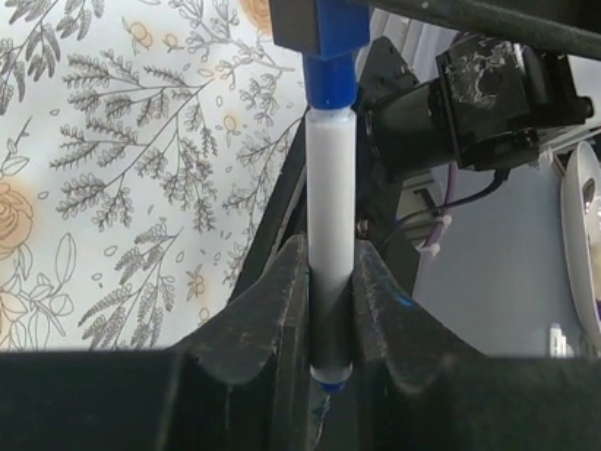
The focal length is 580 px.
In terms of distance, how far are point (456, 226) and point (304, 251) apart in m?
0.420

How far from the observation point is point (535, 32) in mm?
102

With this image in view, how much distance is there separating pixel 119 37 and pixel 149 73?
0.023 metres

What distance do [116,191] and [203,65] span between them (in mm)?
97

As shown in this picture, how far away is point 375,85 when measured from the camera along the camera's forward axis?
0.445m

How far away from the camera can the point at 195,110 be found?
1.016ft

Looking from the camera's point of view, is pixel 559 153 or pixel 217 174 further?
pixel 559 153

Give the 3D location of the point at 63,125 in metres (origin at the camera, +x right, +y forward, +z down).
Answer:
(-0.102, 0.251, -0.044)

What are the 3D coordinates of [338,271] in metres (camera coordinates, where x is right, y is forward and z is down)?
(0.008, 0.117, 0.009)

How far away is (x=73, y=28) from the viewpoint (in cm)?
26.3

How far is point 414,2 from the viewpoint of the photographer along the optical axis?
8.6 cm

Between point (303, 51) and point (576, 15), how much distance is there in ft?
0.222

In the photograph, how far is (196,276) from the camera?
0.955ft

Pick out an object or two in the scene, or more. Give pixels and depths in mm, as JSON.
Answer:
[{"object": "white pen", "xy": [329, 183], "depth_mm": 105}]

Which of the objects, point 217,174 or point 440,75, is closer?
point 217,174

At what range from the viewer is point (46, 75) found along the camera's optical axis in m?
0.250

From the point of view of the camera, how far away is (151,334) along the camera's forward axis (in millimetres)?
266

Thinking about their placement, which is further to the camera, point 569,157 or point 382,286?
point 569,157
